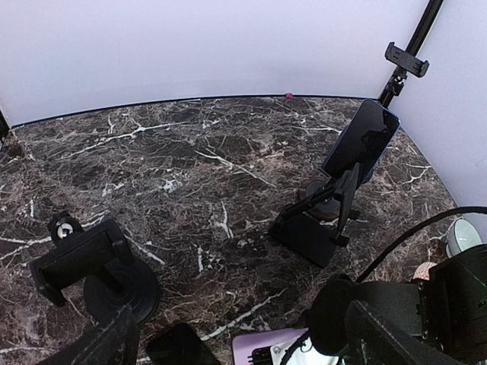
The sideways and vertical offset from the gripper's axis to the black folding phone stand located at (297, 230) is 10 centimeters to the right and 15 centimeters down.
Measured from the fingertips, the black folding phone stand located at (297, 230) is 34 centimeters away.
